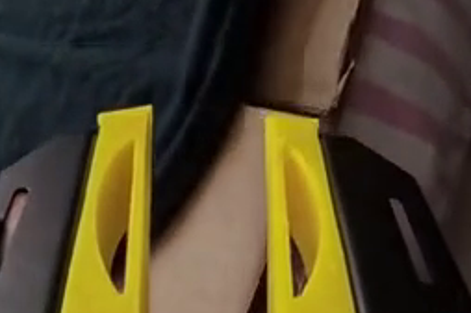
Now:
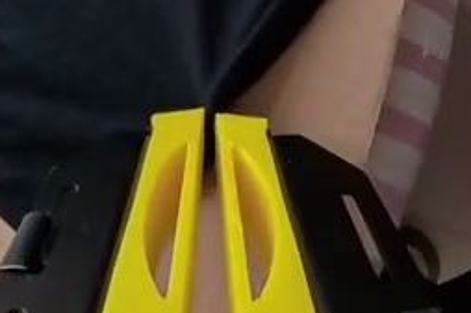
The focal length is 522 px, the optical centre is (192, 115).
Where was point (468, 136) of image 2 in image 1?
out of view
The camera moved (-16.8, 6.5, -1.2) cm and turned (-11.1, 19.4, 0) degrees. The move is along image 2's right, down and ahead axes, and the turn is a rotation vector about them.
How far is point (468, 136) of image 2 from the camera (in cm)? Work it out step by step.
Match in image 1: out of view, so can't triangulate
Depth by eye ≈ 101.6 cm
